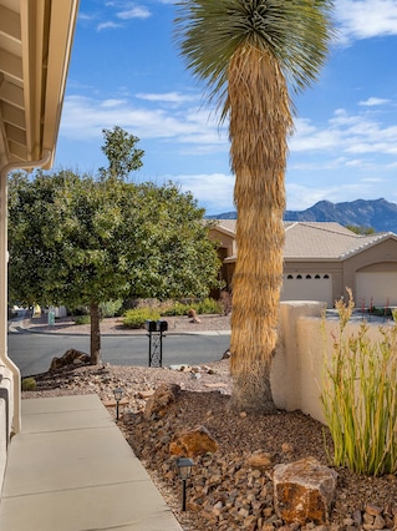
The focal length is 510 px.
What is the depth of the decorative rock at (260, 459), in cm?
536.1
